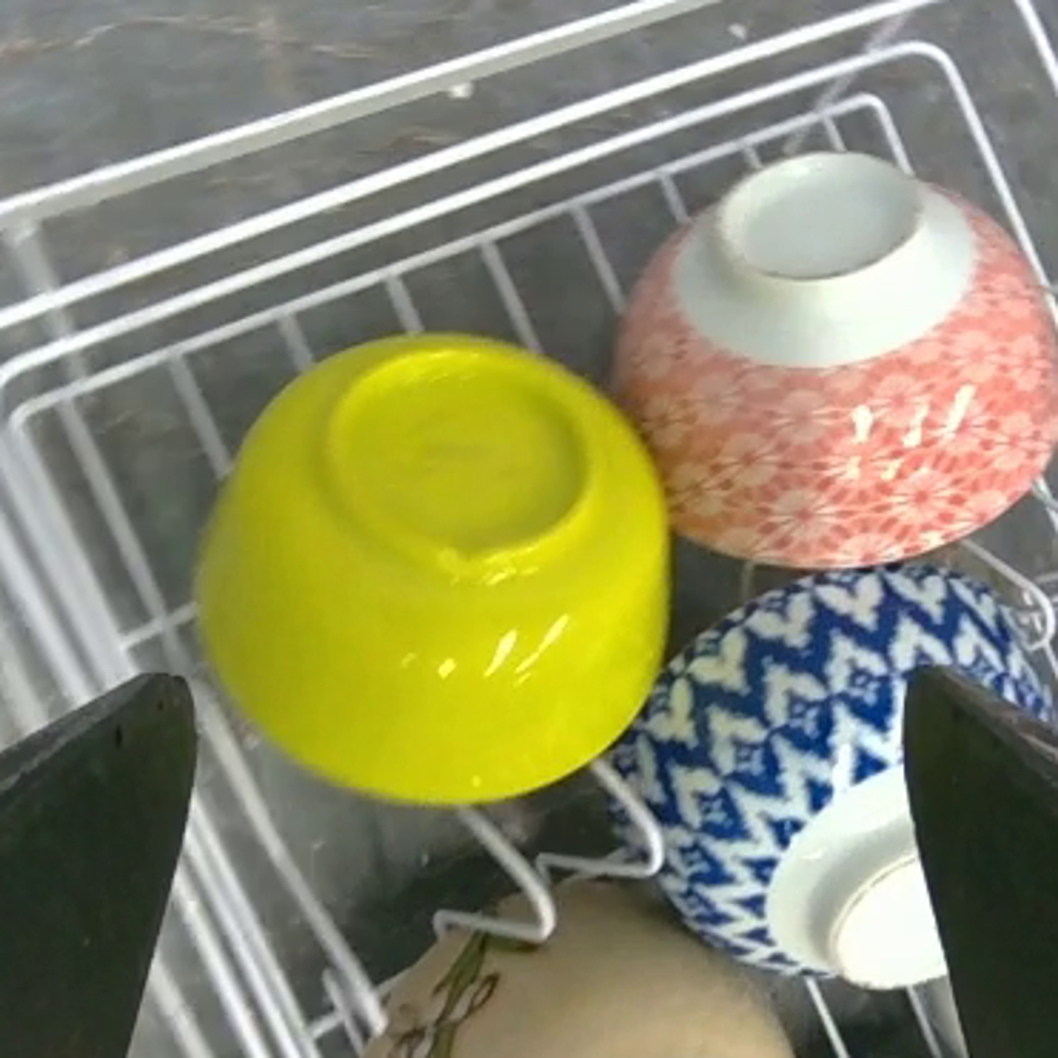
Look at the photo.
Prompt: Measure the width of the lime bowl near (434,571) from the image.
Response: ~10.3 centimetres

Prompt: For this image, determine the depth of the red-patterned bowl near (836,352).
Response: ~26.7 centimetres

